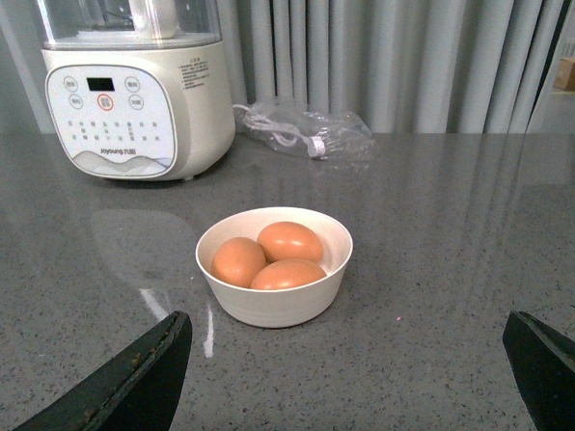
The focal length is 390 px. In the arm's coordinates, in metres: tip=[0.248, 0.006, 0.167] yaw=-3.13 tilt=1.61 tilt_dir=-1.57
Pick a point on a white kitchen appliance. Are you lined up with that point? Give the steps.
White kitchen appliance: at (138, 86)
Going straight down, the gripper lands: below the picture
Error right in the picture ≈ -0.195 m
Error up in the picture ≈ 0.367 m
Picture right, in the arm's axes = (cos(yaw), sin(yaw)) = (cos(-3.13), sin(-3.13)) = (-1.000, -0.012)
Picture up, in the arm's axes = (-sin(yaw), cos(yaw)) = (0.012, -1.000)
Move = error right · picture right + error up · picture up = -0.195 · (-1.000, -0.012) + 0.367 · (0.012, -1.000) = (0.199, -0.365) m
New position = tip + move = (0.248, 0.006) + (0.199, -0.365) = (0.447, -0.359) m
Distance to move = √(0.199² + (-0.365)²) = 0.416 m
Lined up (within 0.02 m)? 0.416 ≥ 0.02, so no
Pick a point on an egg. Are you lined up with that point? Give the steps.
Egg: at (284, 240)
Going straight down, the gripper lands: below the picture
Error right in the picture ≈ -0.031 m
Error up in the picture ≈ 0.196 m
Picture right, in the arm's axes = (cos(yaw), sin(yaw)) = (cos(-3.13), sin(-3.13)) = (-1.000, -0.012)
Picture up, in the arm's axes = (-sin(yaw), cos(yaw)) = (0.012, -1.000)
Move = error right · picture right + error up · picture up = -0.031 · (-1.000, -0.012) + 0.196 · (0.012, -1.000) = (0.033, -0.196) m
New position = tip + move = (0.248, 0.006) + (0.033, -0.196) = (0.281, -0.190) m
Distance to move = √(0.033² + (-0.196)²) = 0.199 m
Lined up (within 0.02 m)? 0.199 ≥ 0.02, so no
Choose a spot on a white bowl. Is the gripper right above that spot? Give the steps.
White bowl: at (284, 308)
Going straight down, the gripper lands: below the picture
Error right in the picture ≈ -0.028 m
Error up in the picture ≈ 0.126 m
Picture right, in the arm's axes = (cos(yaw), sin(yaw)) = (cos(-3.13), sin(-3.13)) = (-1.000, -0.012)
Picture up, in the arm's axes = (-sin(yaw), cos(yaw)) = (0.012, -1.000)
Move = error right · picture right + error up · picture up = -0.028 · (-1.000, -0.012) + 0.126 · (0.012, -1.000) = (0.030, -0.126) m
New position = tip + move = (0.248, 0.006) + (0.030, -0.126) = (0.278, -0.120) m
Distance to move = √(0.030² + (-0.126)²) = 0.130 m
Lined up (within 0.02 m)? 0.130 ≥ 0.02, so no
